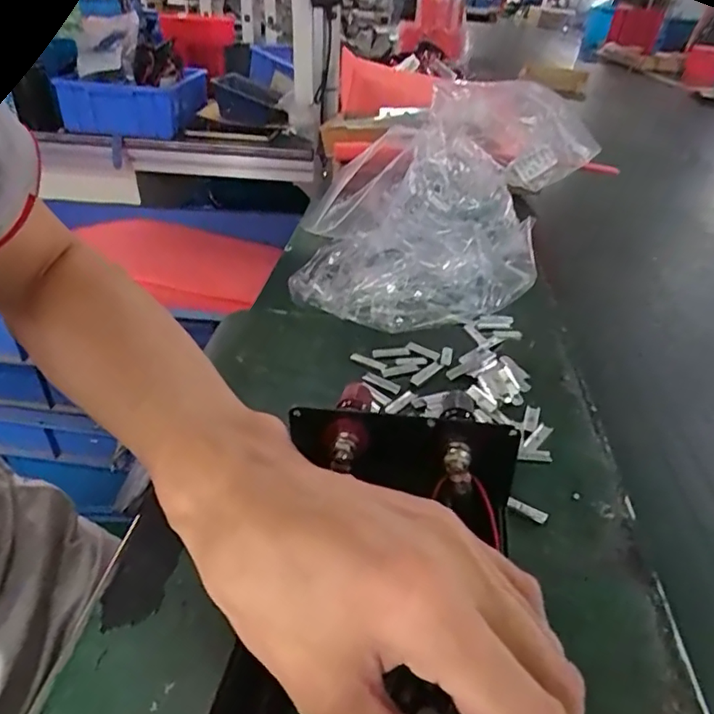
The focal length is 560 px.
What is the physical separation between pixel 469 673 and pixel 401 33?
6.111ft

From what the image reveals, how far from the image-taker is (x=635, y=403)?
407 millimetres

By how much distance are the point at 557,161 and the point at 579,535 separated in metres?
0.403

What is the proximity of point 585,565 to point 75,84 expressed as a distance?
3.280 feet

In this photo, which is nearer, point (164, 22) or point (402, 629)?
point (402, 629)

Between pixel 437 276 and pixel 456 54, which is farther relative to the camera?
pixel 456 54

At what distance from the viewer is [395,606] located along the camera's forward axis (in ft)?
0.471

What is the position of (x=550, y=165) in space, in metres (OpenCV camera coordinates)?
(0.191, -0.190, 0.550)

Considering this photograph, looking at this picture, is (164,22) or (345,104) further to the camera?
(164,22)

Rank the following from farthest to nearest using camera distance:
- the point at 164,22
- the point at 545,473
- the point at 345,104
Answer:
the point at 164,22, the point at 345,104, the point at 545,473

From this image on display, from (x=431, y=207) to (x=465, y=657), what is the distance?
0.444 meters

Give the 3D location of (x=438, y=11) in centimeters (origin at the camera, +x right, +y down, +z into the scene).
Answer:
(22.4, -94.7, 152.3)

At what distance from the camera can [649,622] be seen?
0.266 metres

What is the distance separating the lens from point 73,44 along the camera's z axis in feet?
3.169

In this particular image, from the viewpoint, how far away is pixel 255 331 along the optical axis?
517mm

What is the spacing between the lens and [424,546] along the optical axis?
15.4 cm

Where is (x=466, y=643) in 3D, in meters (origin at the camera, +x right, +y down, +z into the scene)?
(0.028, 0.073, 0.142)

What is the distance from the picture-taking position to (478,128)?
0.530 meters

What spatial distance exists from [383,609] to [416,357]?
0.312 meters

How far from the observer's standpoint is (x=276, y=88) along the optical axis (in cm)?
104.3

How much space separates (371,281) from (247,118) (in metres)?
0.650

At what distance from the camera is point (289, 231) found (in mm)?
1016

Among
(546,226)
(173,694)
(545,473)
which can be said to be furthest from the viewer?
(546,226)
